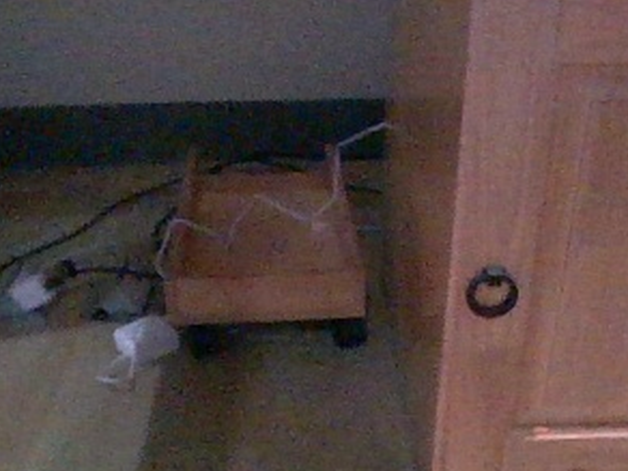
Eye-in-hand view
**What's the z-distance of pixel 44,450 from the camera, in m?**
0.963

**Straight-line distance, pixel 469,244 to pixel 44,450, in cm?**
56.5

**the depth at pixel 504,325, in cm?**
71.8

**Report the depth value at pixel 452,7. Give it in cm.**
67.2

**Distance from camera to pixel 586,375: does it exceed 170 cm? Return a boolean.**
false

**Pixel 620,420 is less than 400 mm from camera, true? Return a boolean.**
false

